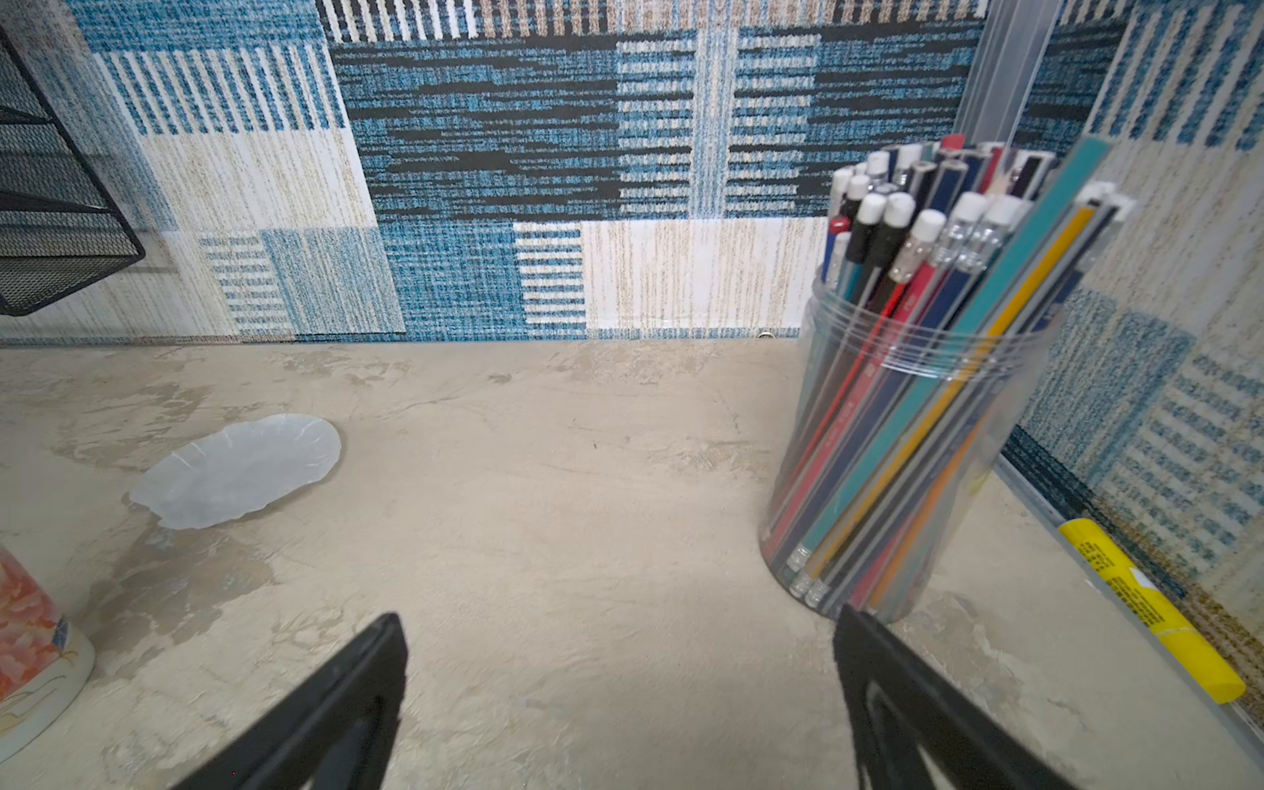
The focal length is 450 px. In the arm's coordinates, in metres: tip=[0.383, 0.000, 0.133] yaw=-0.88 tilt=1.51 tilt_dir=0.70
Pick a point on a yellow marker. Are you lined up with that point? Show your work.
Yellow marker: pixel (1134, 588)
Spot straight below the gripper: below the image
Gap right in the image ≈ 0.288 m
Gap up in the image ≈ 0.114 m
Image right, in the arm's axes = (cos(yaw), sin(yaw)) = (cos(-0.88), sin(-0.88)) = (0.637, -0.771)
Image up, in the arm's axes = (-sin(yaw), cos(yaw)) = (0.771, 0.637)
Move = gap right · image right + gap up · image up = 0.288 · (0.637, -0.771) + 0.114 · (0.771, 0.637) = (0.271, -0.149) m
New position = tip + move = (0.383, 0.000) + (0.271, -0.149) = (0.654, -0.149) m
Distance to move = √(0.271² + (-0.149)²) = 0.309 m
Lined up (within 0.02 m)? 0.309 ≥ 0.02, so no
